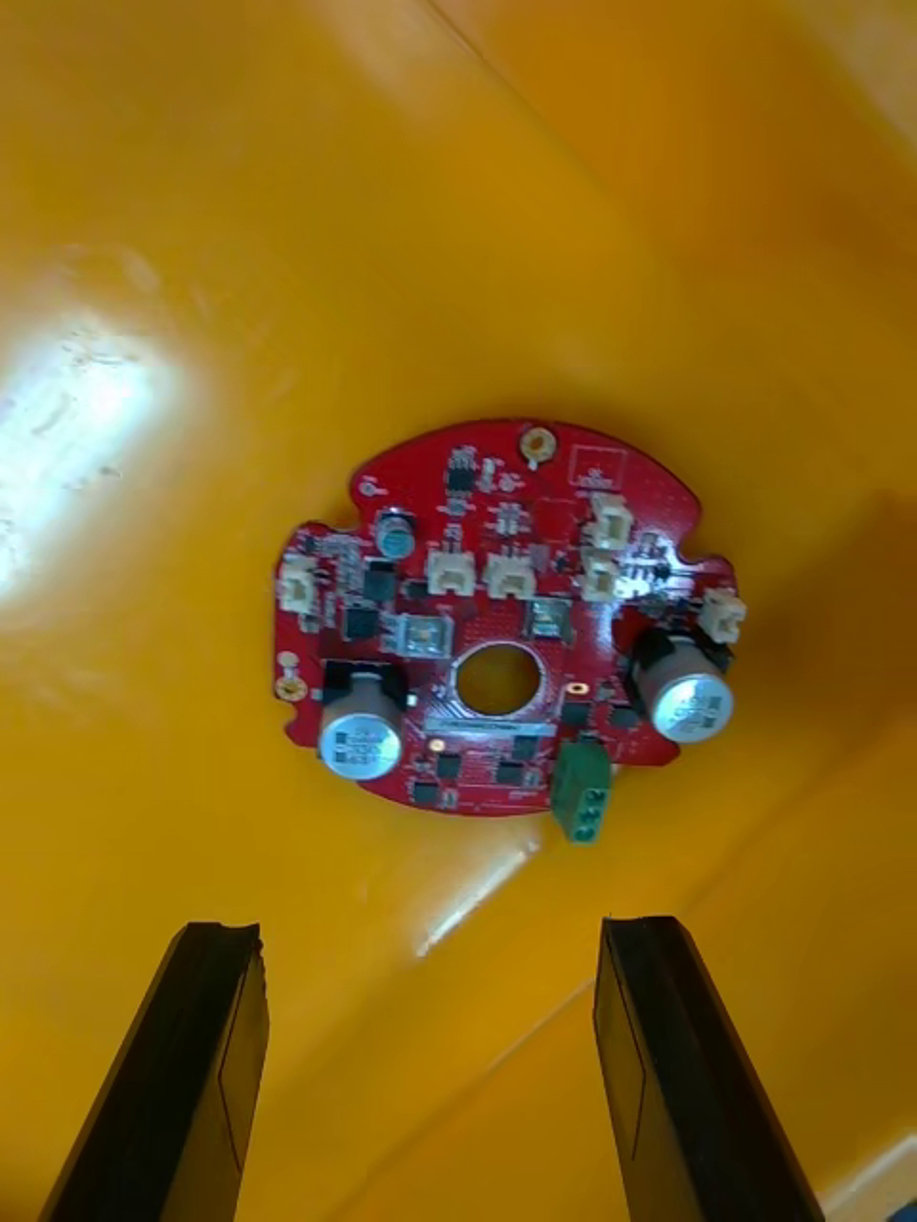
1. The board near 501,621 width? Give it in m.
0.088 m.
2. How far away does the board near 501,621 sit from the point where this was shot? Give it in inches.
5.8 in.
